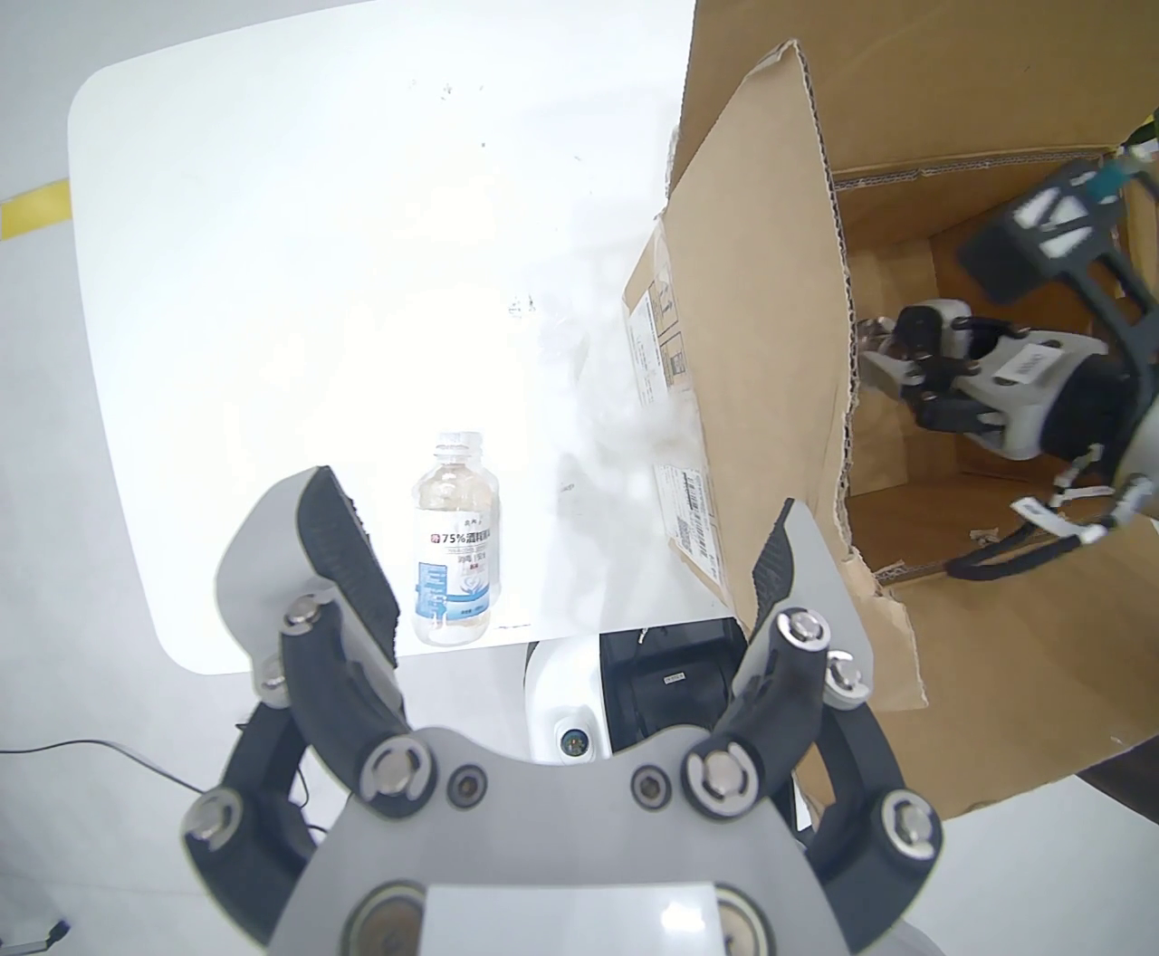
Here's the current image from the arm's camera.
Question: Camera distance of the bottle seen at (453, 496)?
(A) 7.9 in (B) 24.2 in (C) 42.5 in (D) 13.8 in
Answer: (D)

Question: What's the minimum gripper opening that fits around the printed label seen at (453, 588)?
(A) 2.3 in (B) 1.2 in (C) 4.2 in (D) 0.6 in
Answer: (A)

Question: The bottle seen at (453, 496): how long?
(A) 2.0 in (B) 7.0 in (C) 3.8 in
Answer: (B)

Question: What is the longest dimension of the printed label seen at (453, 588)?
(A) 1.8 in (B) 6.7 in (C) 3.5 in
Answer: (C)

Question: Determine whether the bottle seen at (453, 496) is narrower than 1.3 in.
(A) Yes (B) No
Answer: (B)

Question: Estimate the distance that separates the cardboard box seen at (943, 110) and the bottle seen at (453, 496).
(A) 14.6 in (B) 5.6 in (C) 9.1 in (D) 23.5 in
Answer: (A)

